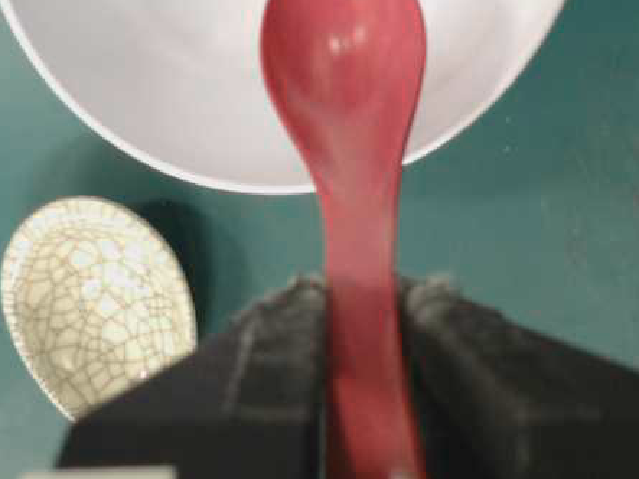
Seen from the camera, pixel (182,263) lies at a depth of 12.4in.
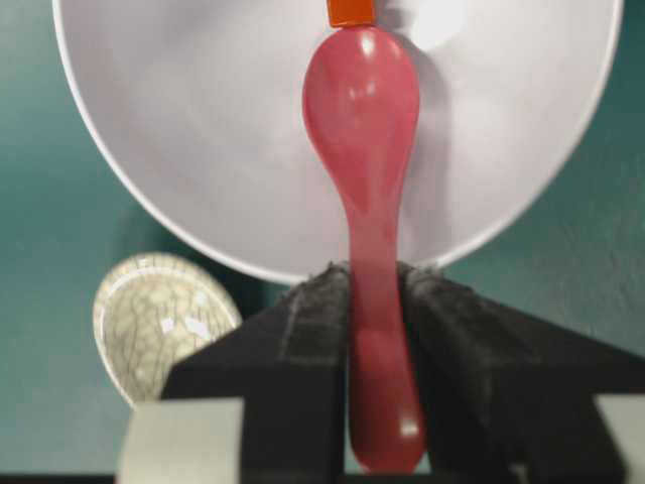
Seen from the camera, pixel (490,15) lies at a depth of 8.0in.
